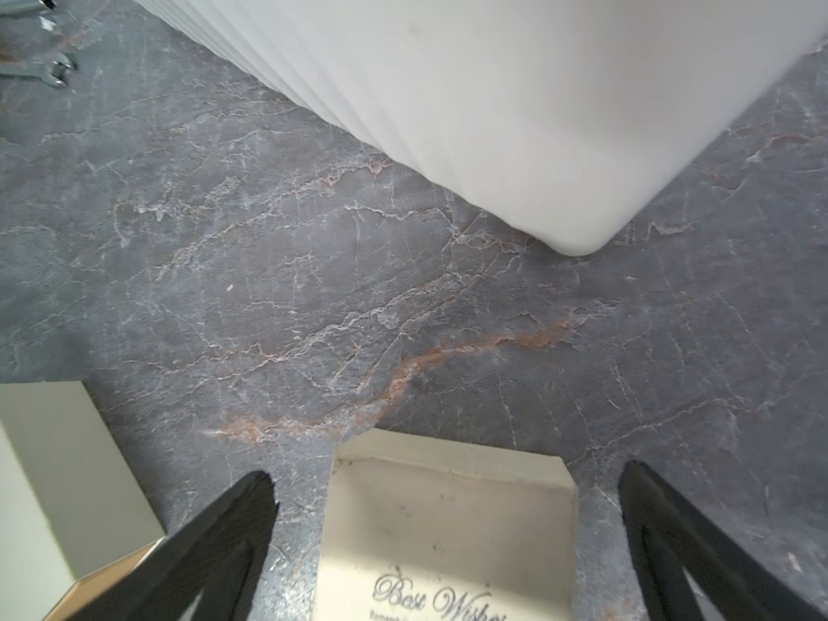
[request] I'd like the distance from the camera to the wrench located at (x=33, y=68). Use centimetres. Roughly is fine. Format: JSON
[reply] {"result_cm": 23}
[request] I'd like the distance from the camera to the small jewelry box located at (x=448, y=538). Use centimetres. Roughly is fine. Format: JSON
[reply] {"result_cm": 11}
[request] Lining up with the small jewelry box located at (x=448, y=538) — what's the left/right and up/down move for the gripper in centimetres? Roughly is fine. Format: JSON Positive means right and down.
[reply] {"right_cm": 0, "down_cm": 2}
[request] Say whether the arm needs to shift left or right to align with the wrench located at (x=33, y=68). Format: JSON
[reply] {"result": "left"}
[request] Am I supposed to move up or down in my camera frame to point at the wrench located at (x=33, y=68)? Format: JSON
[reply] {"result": "up"}
